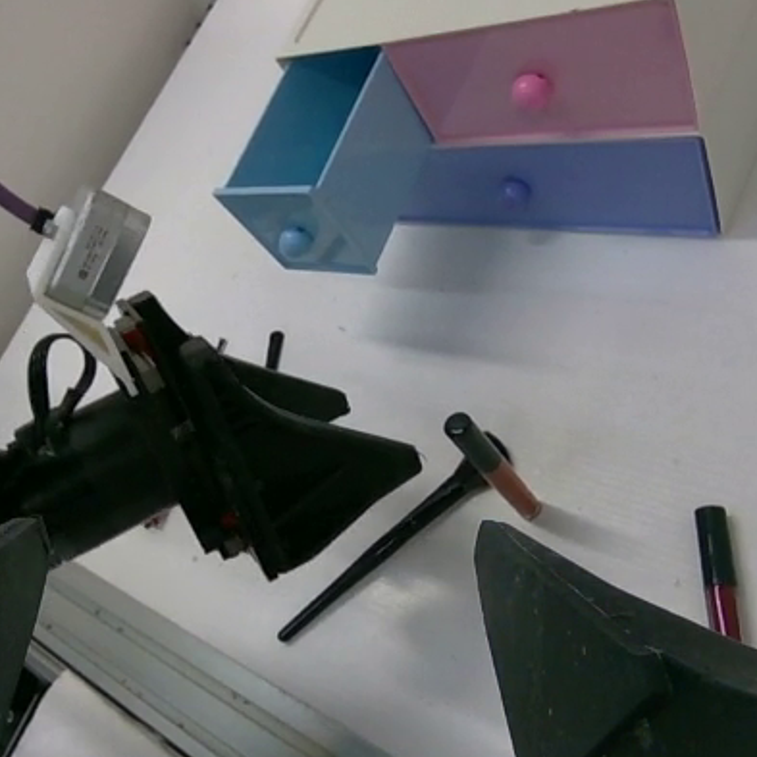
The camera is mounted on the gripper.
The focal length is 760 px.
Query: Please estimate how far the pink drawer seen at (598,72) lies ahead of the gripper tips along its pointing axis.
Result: 279mm.
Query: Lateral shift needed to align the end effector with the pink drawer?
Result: Right 150mm.
